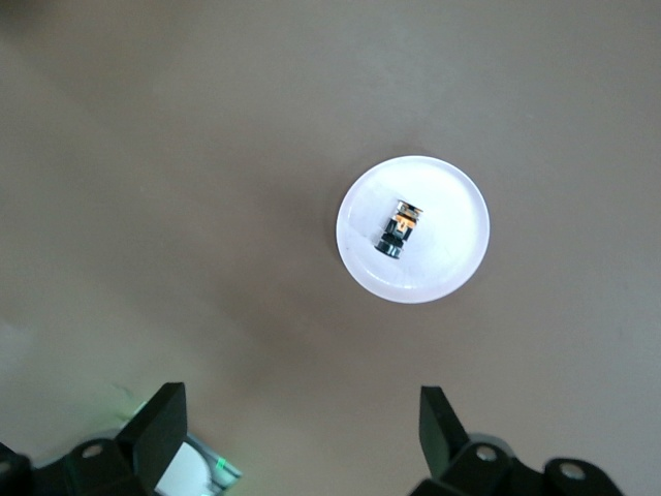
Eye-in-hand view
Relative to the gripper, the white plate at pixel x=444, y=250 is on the right.
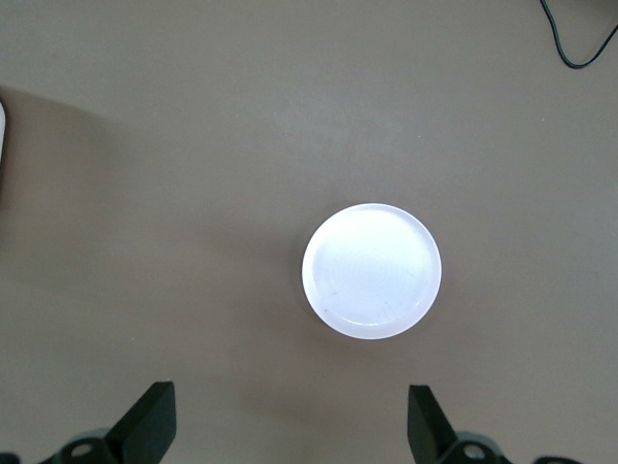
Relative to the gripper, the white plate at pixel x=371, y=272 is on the right.
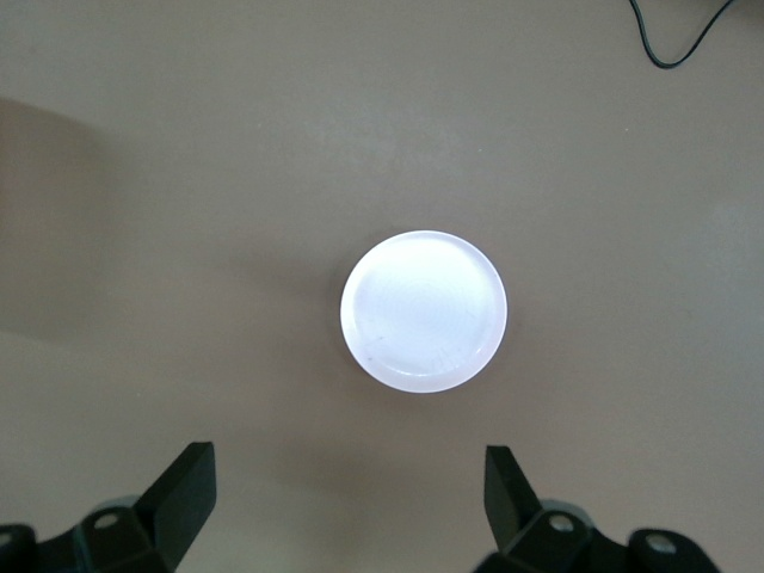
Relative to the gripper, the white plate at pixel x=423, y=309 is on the right.
